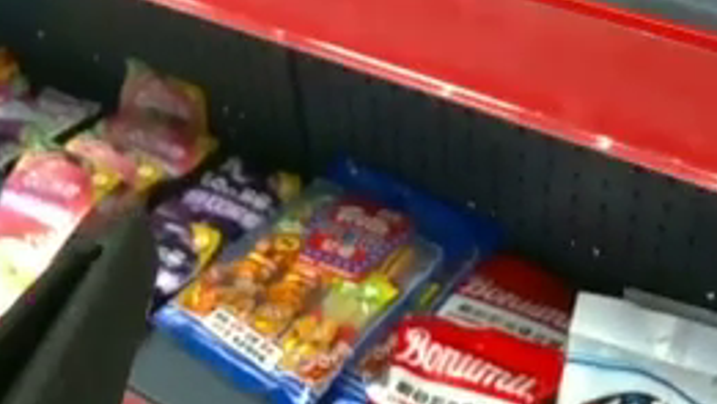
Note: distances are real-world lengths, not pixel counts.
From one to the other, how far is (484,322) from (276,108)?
31.5 centimetres

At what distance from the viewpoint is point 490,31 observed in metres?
0.279

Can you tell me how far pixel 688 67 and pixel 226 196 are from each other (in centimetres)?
63.6

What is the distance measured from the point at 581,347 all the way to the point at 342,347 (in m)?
0.178

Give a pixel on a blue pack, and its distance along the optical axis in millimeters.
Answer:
(309,287), 723 millimeters

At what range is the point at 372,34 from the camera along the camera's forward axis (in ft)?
0.998

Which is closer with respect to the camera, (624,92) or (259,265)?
(624,92)

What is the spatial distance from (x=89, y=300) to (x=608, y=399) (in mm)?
543

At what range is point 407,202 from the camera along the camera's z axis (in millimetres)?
783

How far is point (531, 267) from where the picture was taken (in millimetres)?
759

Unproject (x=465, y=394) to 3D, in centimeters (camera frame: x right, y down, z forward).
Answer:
(7.7, 13.5, 61.7)

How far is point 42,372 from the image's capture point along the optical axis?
95 mm

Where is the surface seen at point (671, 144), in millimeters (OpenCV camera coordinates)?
(90, -16, 253)

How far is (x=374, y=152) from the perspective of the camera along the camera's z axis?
0.827 metres

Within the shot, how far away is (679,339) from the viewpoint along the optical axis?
2.012 ft

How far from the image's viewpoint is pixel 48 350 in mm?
98

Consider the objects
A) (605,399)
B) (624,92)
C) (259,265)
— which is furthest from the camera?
(259,265)

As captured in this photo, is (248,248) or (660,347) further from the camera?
(248,248)
